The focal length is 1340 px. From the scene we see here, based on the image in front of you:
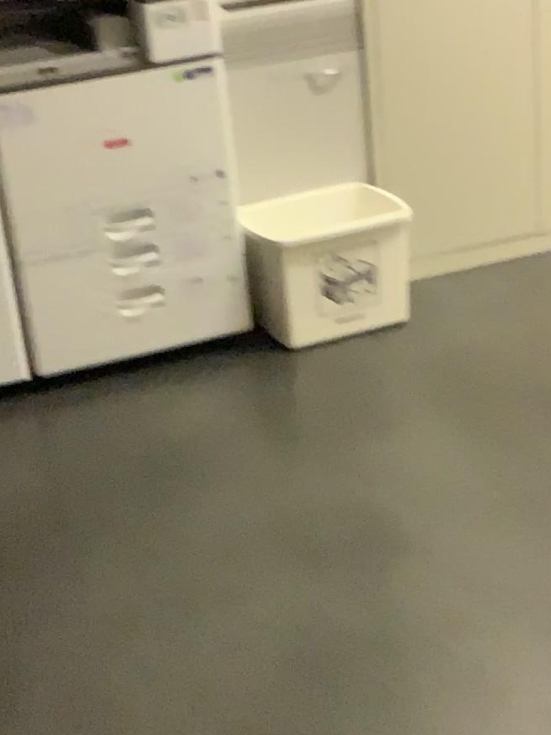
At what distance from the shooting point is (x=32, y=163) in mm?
3136

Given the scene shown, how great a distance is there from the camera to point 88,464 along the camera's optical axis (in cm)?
304

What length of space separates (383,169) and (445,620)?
5.30 ft

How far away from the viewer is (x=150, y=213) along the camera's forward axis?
3.28 m

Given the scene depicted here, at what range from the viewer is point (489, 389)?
3.15 metres

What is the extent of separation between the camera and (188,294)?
3399 mm

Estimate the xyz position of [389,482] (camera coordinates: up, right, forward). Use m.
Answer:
(-0.24, 0.24, 2.82)

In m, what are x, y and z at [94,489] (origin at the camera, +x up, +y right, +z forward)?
(-0.27, -0.39, 2.93)

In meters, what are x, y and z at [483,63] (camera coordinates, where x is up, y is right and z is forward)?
(0.83, 0.56, 3.61)

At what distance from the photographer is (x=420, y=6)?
3.49 meters

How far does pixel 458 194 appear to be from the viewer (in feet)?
12.2

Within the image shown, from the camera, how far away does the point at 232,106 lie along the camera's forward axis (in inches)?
131

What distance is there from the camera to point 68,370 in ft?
11.0
